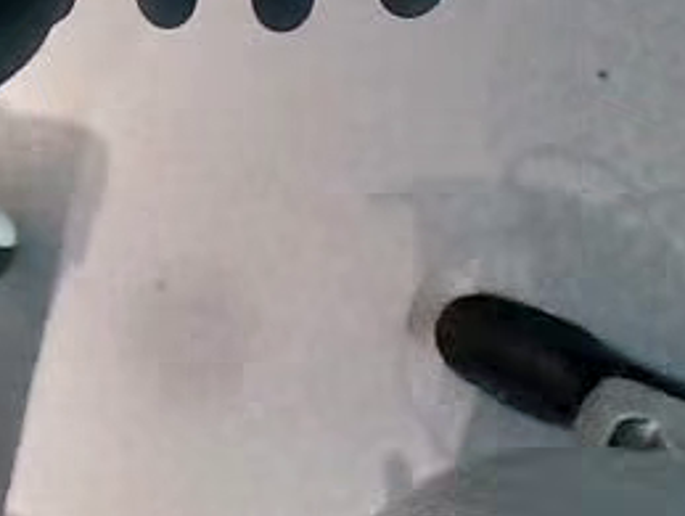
Prompt: How far away does pixel (398,75) sit from the point where this was shot?
Response: 67.8 centimeters.

Prompt: What's the range from the camera to pixel (469,178)?
Response: 66.4 centimeters.

Prompt: camera to pixel (609,215) distance pls
Response: 64.3 centimeters.

Prompt: How far is it from pixel (469,178) over to pixel (398,75)?
Response: 10.1 centimeters.

Prompt: What's the distance to pixel (141,403) from the camera position?
Response: 70.2 centimeters.

Prompt: depth of pixel (366,160)
Response: 67.9 centimeters.

